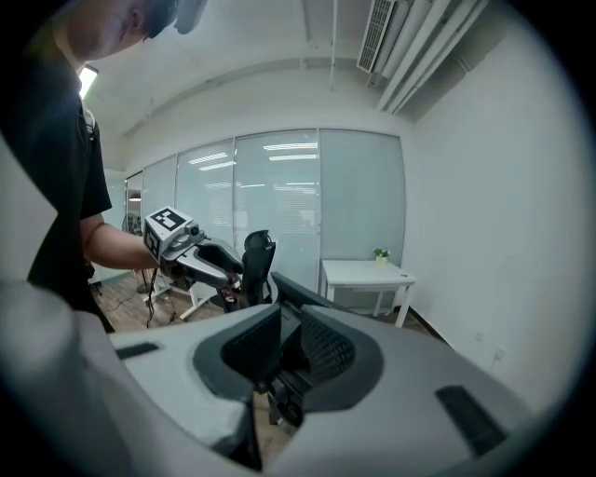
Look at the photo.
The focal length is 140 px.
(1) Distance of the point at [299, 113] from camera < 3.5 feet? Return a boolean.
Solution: false
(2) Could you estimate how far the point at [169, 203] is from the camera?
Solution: 5.8 feet
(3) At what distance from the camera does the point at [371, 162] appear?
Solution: 4.9 feet
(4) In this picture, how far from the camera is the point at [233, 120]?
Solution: 5.0 feet
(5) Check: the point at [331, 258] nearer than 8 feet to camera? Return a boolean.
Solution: true
